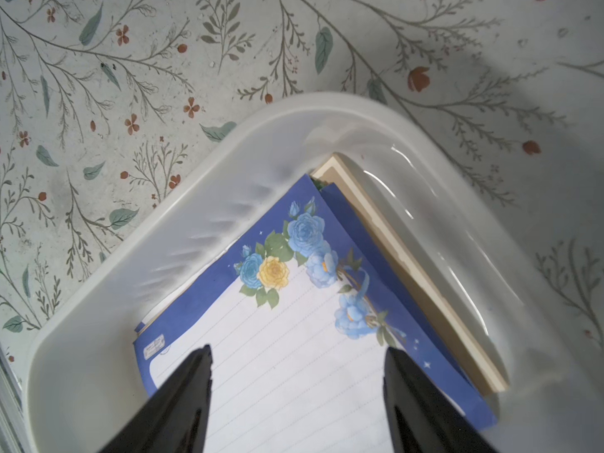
<question>does the tool need to go right to center on the white storage box at 564,410
Options: No | Yes</question>
<answer>Yes</answer>
<question>how far in front of the tool tip is the white storage box at 564,410, along the approach
Answer in mm.</question>
<answer>11 mm</answer>
